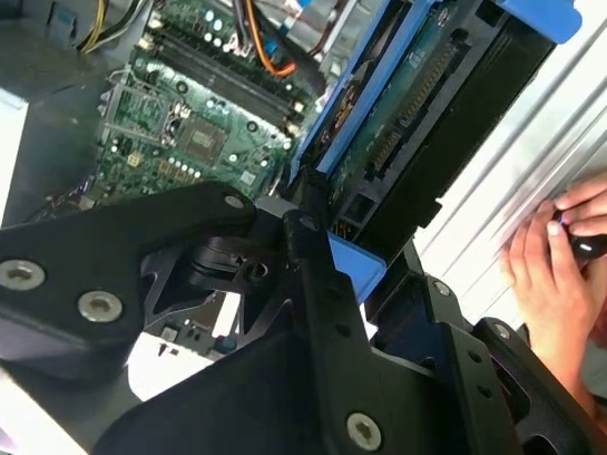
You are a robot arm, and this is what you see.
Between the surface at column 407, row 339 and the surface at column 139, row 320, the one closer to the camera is the surface at column 139, row 320.
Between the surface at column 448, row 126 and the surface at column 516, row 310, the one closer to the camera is the surface at column 448, row 126.
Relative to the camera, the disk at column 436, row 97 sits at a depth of 11 cm.
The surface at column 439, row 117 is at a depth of 11 cm.
